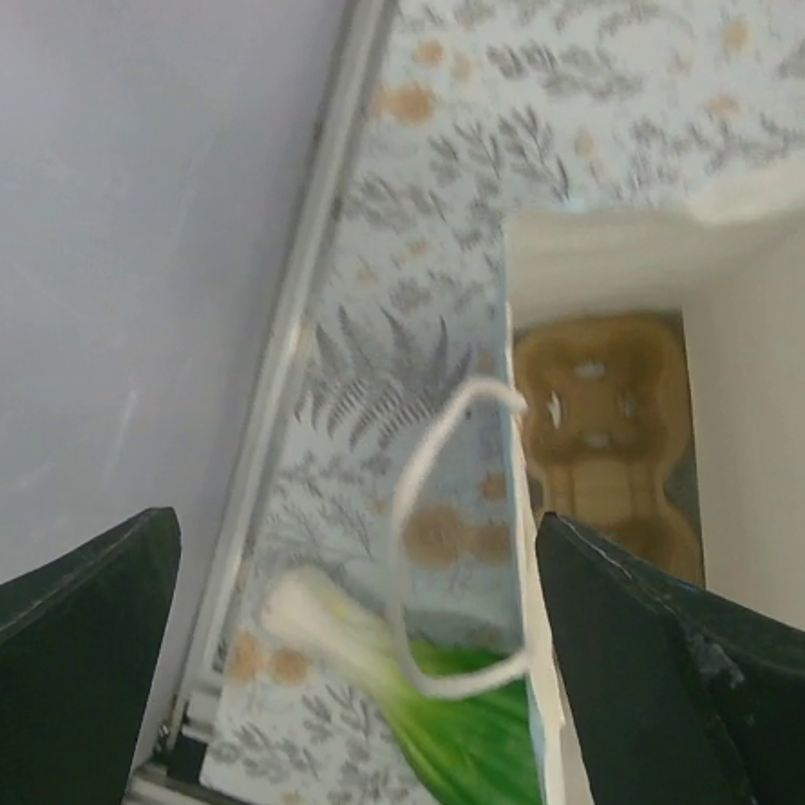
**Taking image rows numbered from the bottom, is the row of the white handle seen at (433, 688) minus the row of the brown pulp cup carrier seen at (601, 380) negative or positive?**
negative

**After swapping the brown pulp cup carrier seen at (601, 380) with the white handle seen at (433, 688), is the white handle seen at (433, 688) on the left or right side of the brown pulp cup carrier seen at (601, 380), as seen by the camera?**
right

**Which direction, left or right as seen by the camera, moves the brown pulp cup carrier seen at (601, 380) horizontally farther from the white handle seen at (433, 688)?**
right

